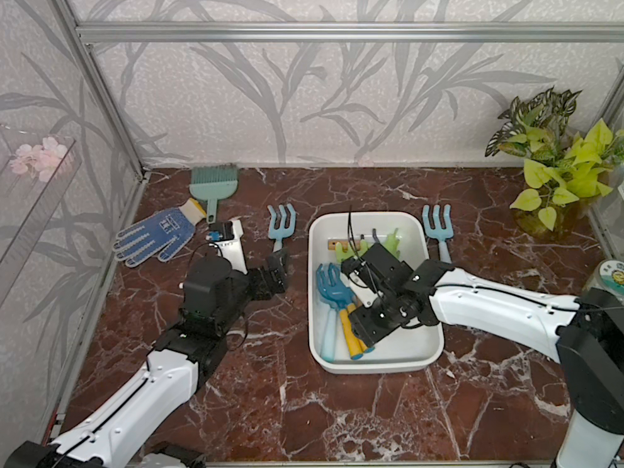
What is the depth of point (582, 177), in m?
0.882
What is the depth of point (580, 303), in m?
0.508
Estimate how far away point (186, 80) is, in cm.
107.4
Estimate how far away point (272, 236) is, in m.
1.082
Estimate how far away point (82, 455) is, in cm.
43.5
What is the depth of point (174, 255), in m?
1.054
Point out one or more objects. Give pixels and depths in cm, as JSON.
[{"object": "pink artificial flowers", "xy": [40, 160], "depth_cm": 78.3}, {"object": "blue dotted work glove", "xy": [170, 228], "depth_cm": 109.9}, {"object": "potted green plant", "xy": [563, 169], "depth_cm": 91.1}]
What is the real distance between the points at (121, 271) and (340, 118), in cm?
62.2
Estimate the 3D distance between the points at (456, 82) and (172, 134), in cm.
71.8
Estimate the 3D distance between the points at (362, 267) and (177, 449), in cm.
38.0
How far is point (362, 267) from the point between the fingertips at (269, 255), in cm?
21.0
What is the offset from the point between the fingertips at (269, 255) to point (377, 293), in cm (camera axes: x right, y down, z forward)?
18.6, 4.6, -13.0
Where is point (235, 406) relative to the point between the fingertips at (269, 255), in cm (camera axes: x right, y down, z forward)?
-6.2, 27.6, -0.3
